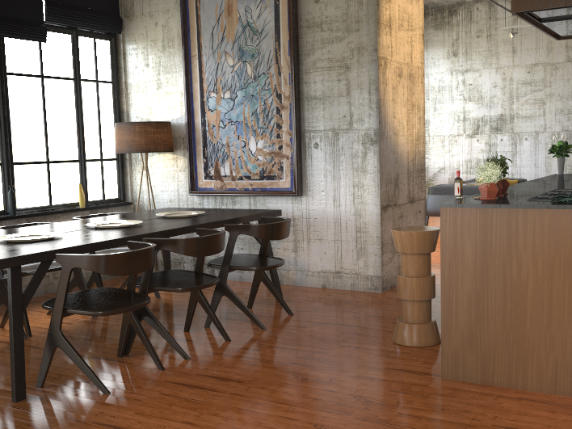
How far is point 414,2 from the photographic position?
886cm

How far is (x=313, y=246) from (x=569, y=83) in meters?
11.5

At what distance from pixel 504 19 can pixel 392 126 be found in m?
11.2

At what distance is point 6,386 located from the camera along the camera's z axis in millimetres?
5224

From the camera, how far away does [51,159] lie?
883 centimetres

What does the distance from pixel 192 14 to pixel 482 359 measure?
235 inches

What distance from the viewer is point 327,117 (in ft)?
27.3

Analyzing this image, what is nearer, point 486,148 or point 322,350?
point 322,350

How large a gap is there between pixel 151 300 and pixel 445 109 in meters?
12.8

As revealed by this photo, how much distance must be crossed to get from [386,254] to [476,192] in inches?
238

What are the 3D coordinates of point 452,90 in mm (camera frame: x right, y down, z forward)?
(4355, -3226, 18813)

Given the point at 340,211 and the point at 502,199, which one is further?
the point at 340,211

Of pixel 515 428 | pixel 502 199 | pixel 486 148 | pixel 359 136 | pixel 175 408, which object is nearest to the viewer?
pixel 515 428

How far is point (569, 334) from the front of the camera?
4.66 m

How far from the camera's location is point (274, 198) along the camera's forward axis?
878cm

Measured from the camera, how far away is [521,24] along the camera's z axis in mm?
16791

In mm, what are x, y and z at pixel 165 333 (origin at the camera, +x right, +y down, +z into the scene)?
(-985, 968, 5811)

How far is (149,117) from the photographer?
31.7 feet

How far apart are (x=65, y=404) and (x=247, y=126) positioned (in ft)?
15.6

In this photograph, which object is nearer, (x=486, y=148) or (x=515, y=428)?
(x=515, y=428)

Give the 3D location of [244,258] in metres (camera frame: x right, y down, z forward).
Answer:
(-0.42, 0.44, 7.12)

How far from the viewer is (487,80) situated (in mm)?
18339

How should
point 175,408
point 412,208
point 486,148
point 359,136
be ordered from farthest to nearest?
point 486,148 → point 412,208 → point 359,136 → point 175,408
